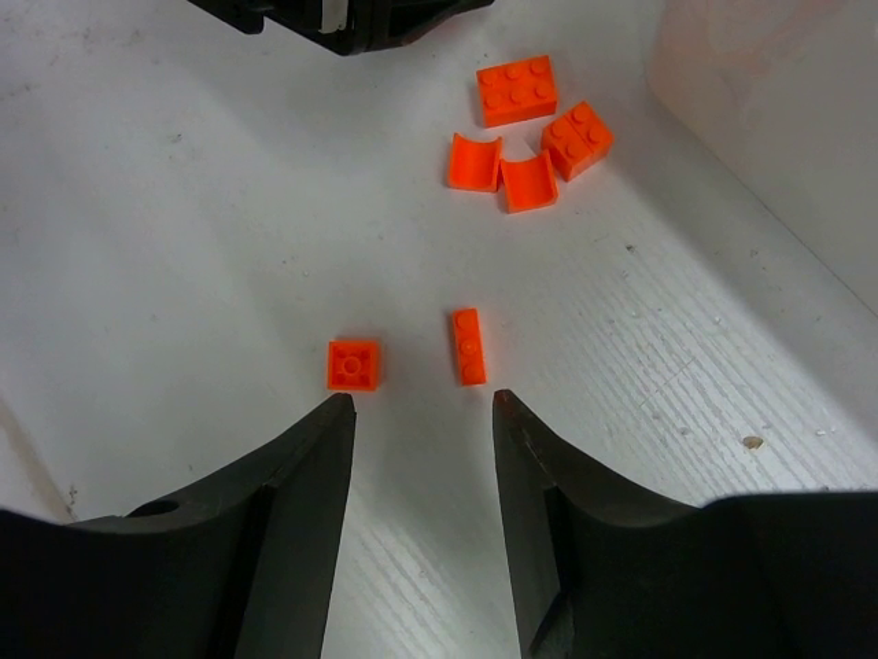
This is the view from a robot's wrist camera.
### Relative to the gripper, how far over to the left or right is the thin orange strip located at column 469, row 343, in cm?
Right by 1.4 cm.

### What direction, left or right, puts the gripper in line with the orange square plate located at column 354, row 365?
Left.

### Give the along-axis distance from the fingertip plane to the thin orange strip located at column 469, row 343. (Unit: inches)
1.0 in.

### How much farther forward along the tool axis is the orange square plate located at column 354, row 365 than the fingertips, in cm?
2.5 cm.

